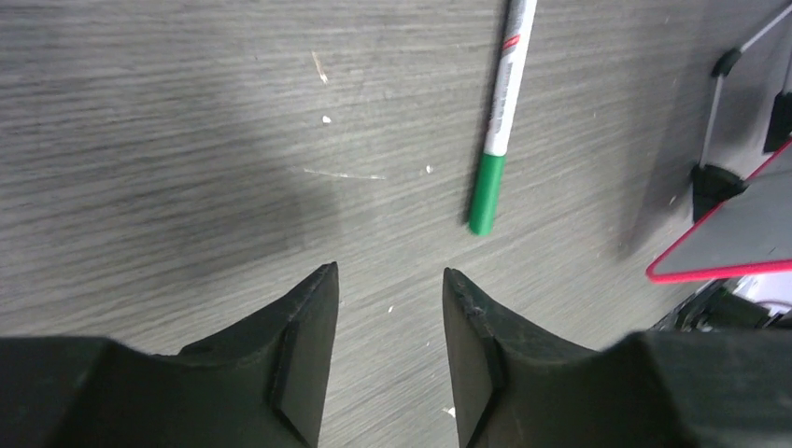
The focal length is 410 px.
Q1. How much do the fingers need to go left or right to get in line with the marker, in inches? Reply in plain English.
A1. Roughly 2.1 in to the right.

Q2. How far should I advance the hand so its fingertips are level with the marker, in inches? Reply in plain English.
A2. 3.2 in more.

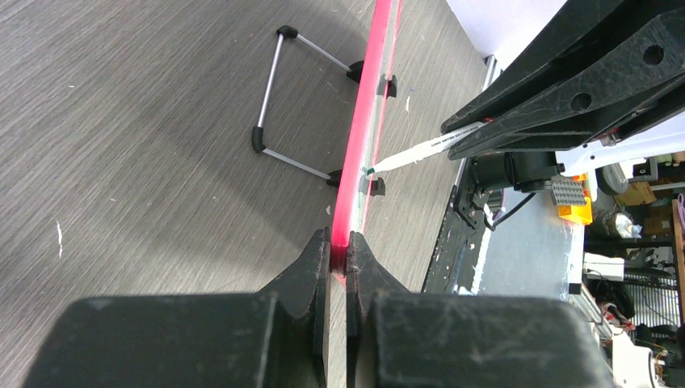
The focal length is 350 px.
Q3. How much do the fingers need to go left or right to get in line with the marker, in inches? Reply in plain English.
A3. Roughly 2.5 in to the right.

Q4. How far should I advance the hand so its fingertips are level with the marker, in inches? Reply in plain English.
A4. 3.3 in more.

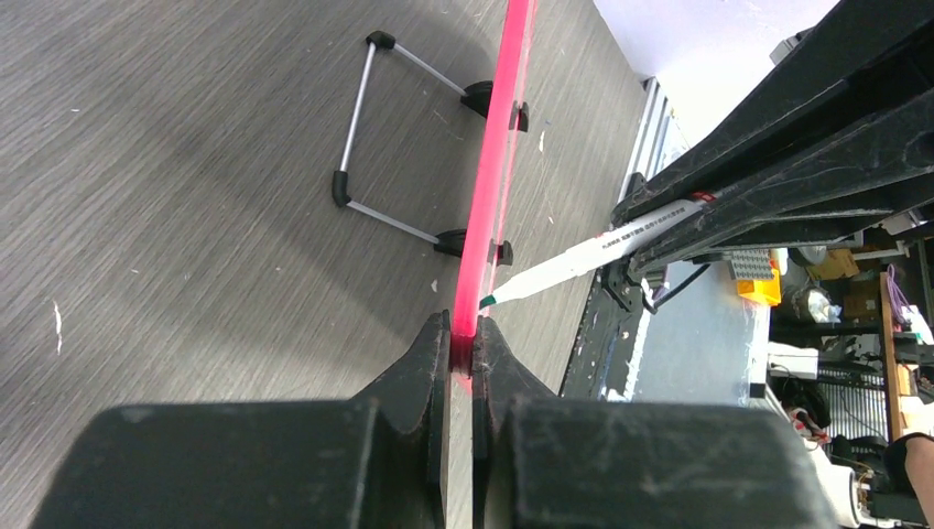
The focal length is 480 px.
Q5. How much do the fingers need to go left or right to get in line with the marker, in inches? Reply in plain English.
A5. Roughly 2.1 in to the right.

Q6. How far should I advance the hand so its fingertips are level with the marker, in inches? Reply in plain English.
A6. 1.0 in more.

